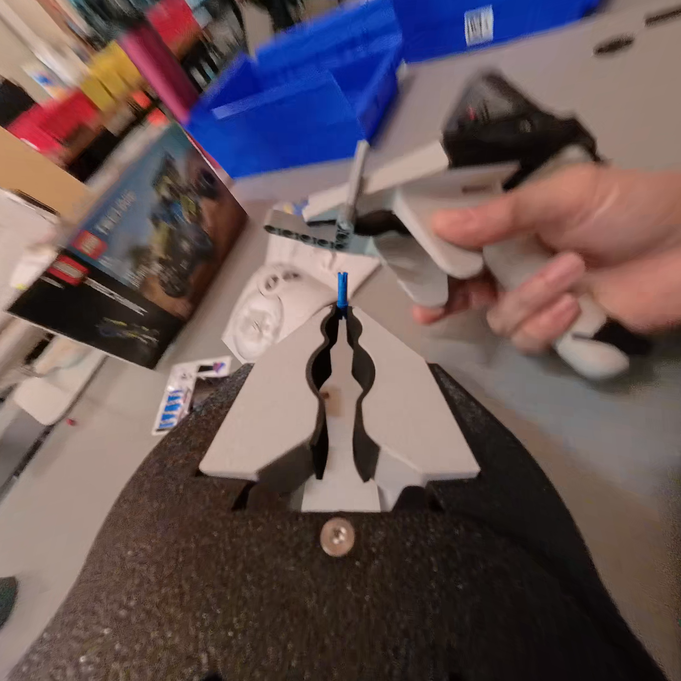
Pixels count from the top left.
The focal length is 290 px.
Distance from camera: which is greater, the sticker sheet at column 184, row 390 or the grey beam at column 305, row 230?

sticker sheet

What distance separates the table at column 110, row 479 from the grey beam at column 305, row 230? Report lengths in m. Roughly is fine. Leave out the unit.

0.34

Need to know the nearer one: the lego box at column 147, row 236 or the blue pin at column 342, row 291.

blue pin

